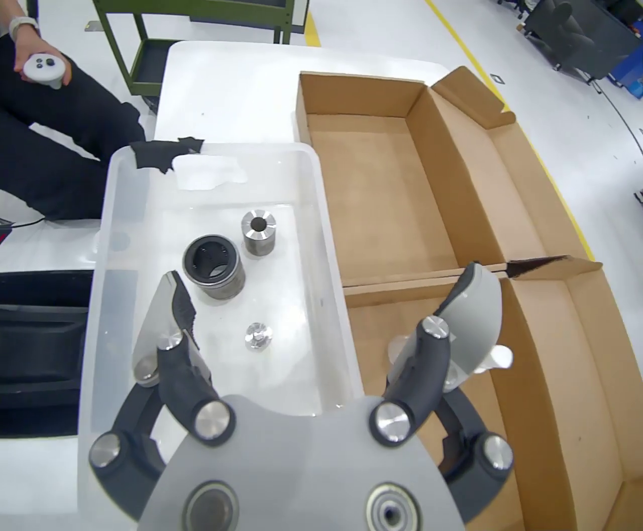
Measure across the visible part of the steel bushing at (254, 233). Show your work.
Real size ~ 3.5 cm
Edges: (242, 233), (276, 233)
Size in pixels = 276 - 242 = 34 px
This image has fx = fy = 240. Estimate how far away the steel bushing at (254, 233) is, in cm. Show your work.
Distance from the camera = focal length * real size / size in pixels = 240 * 3.5 / 34 = 24.7 cm
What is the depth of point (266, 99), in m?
0.403
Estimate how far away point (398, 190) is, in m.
0.368
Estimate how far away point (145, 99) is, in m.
1.115
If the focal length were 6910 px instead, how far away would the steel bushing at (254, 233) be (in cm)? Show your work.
Distance from the camera = focal length * real size / size in pixels = 6910 * 3.5 / 34 = 711.3 cm
